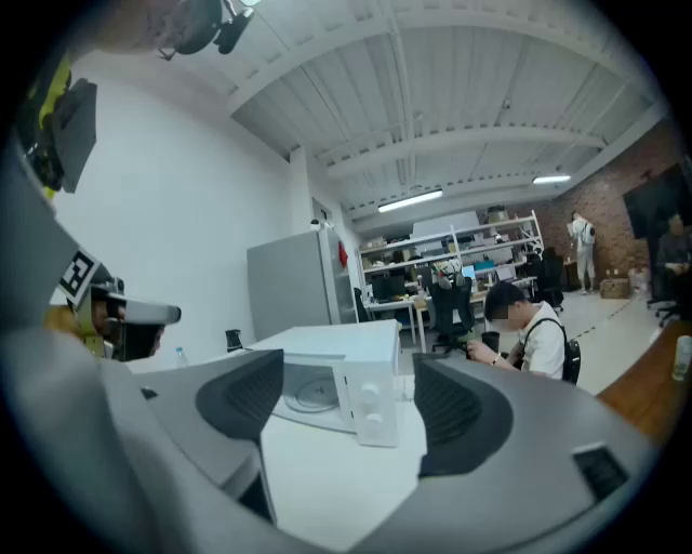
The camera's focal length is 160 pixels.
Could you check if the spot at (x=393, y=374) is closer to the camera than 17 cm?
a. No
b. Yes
a

